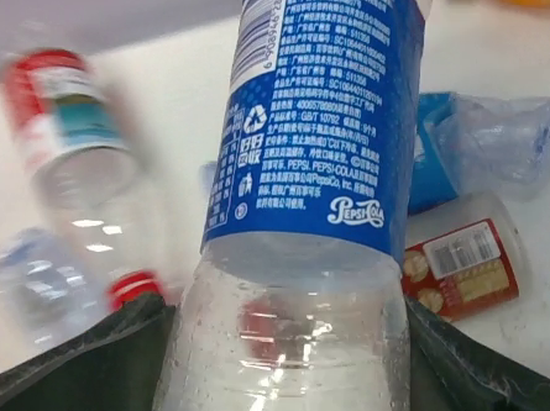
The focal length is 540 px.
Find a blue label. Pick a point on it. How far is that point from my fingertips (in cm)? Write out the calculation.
Where the fingertips would meet: pixel (277, 307), depth ≈ 14.9 cm
Blue label: pixel (319, 131), depth ≈ 11.5 cm
Forward = object depth - fingertip depth = 11.5 - 14.9 = -3.4 cm
Right of the fingertips ≈ 1.0 cm
Down from the fingertips ≈ -4.2 cm
Total distance = √(forward² + right² + down²) = √((-3.4)² + 1.0² + (-4.2)²) = 5.5 cm
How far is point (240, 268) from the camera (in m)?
0.111
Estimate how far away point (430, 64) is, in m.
0.336
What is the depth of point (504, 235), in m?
0.250
